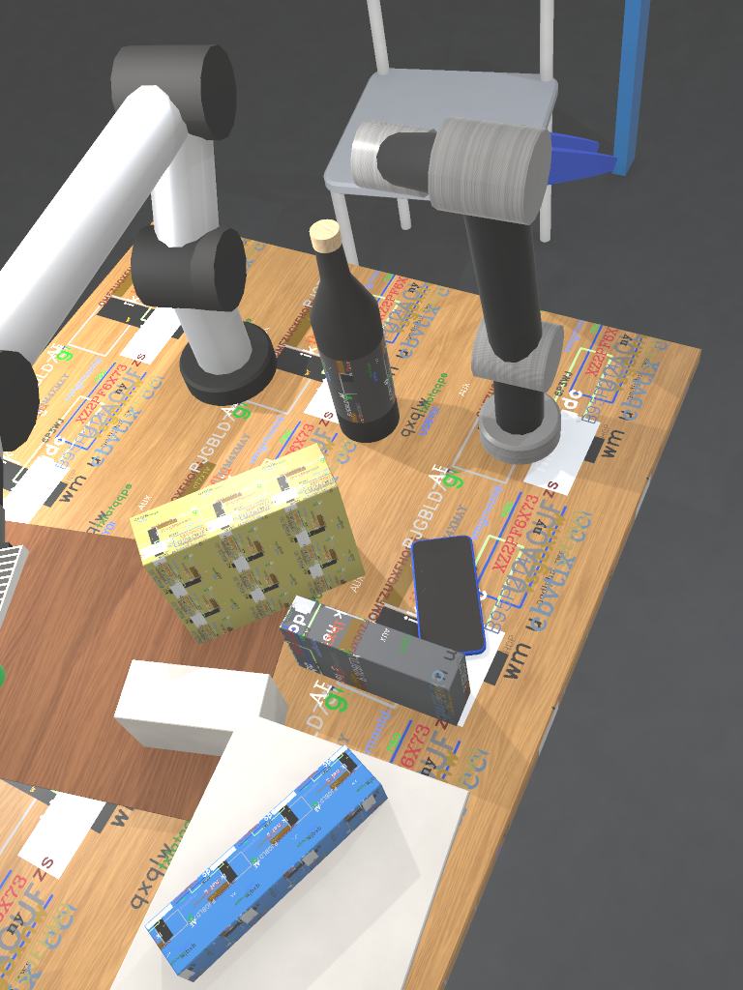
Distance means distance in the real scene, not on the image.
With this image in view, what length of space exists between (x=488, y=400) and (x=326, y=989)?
26.50 inches

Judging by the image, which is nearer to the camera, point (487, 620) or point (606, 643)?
point (487, 620)

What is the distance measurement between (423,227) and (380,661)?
1900 millimetres

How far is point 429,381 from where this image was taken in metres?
1.193

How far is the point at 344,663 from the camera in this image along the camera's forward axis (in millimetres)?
928

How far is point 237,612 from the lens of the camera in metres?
1.009

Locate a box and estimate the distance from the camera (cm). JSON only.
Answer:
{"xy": [265, 864], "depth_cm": 66.7}

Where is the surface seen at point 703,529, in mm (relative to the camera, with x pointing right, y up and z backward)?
(681, -70, -1932)

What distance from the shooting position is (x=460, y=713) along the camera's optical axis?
940mm

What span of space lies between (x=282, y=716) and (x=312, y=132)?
7.655 feet

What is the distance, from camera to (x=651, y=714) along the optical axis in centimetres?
173.6

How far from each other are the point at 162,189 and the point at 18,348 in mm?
270

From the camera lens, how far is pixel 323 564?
99.9 centimetres

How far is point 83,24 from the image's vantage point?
343.8cm

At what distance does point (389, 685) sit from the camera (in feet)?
3.036

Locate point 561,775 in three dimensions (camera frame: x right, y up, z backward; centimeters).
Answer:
(34.3, -50.7, -169.9)

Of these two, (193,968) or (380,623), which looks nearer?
(193,968)

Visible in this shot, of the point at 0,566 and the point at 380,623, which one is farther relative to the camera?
the point at 380,623
